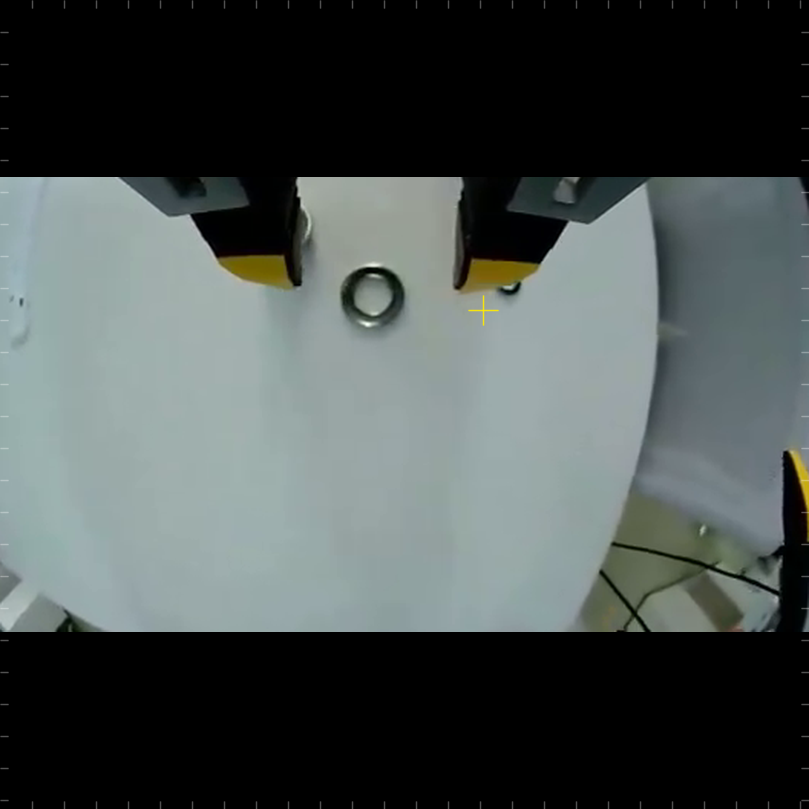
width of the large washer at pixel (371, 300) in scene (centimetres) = 3.4
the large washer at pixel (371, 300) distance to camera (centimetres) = 17.2
